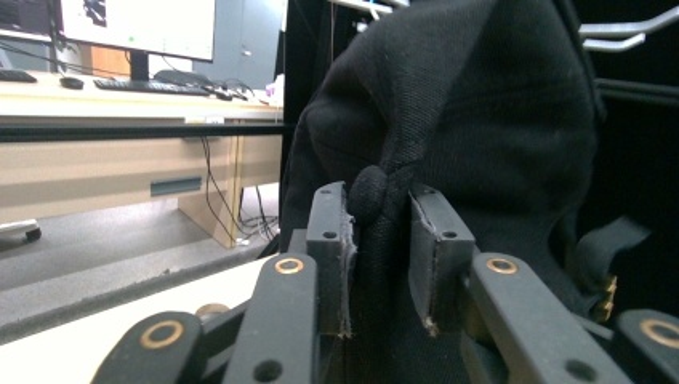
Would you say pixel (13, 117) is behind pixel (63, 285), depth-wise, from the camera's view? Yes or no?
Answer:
no
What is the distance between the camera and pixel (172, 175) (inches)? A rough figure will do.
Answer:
57 in
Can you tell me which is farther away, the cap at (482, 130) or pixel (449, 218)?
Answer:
the cap at (482, 130)
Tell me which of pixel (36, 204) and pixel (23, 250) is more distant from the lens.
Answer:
pixel (23, 250)
